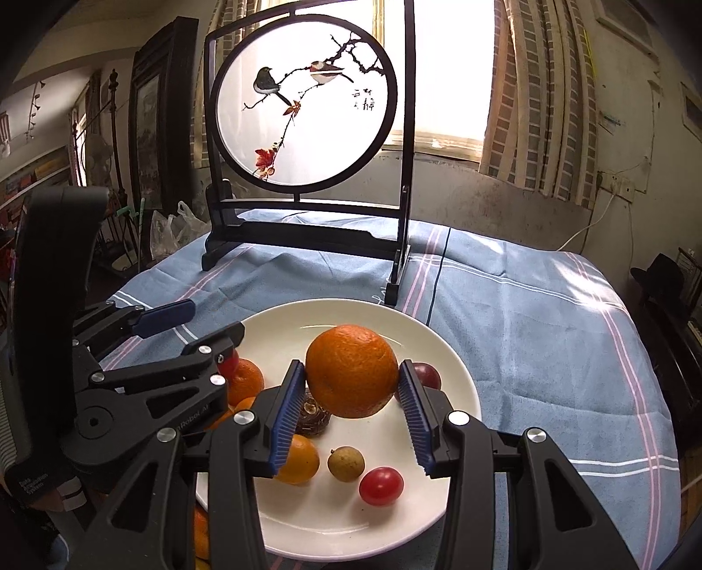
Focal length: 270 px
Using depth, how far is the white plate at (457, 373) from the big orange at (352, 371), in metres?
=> Around 0.154 m.
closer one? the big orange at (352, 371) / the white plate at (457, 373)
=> The big orange.
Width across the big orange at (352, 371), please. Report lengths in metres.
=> Around 0.041 m.
